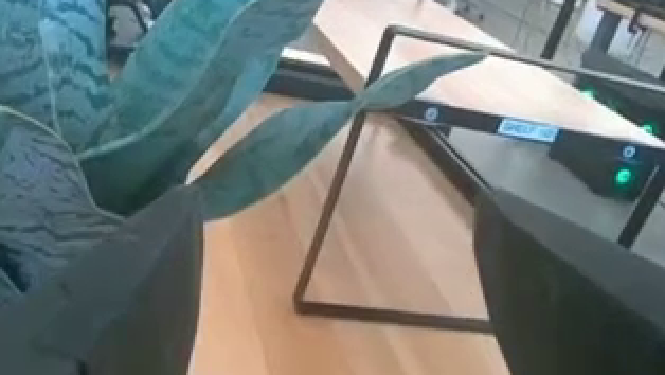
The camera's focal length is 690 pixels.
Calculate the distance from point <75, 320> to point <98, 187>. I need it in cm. 12.8 cm.
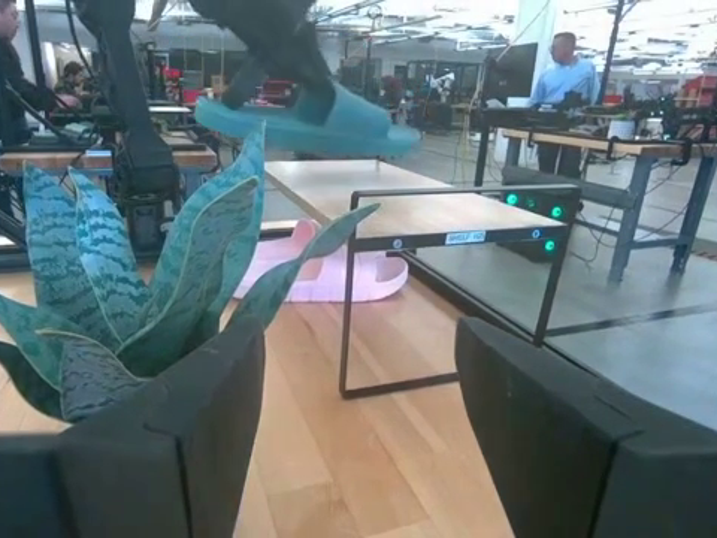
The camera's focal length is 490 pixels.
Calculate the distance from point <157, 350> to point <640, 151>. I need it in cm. 358.1 cm.
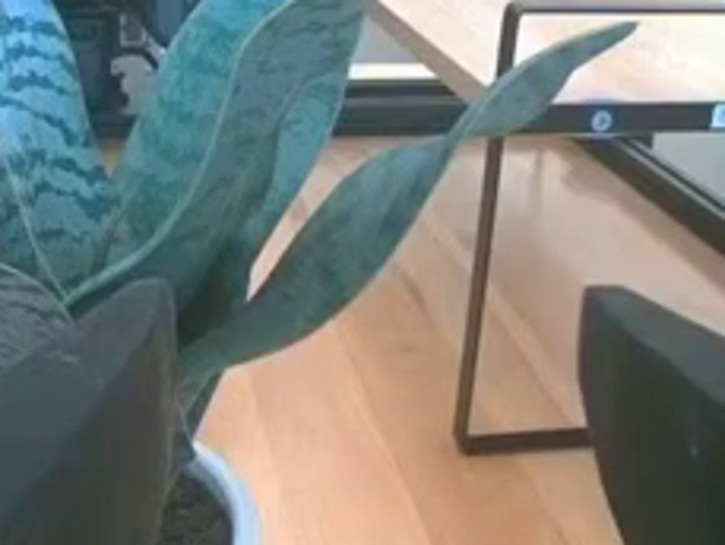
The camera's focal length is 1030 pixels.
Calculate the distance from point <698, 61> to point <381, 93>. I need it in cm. 43.5 cm.
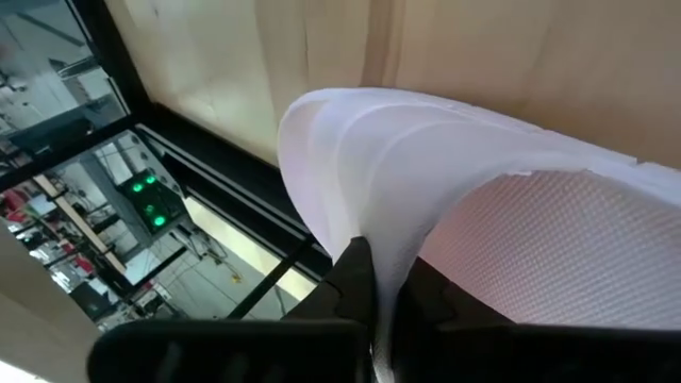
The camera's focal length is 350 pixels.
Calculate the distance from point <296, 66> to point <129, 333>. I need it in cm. 15.7 cm.
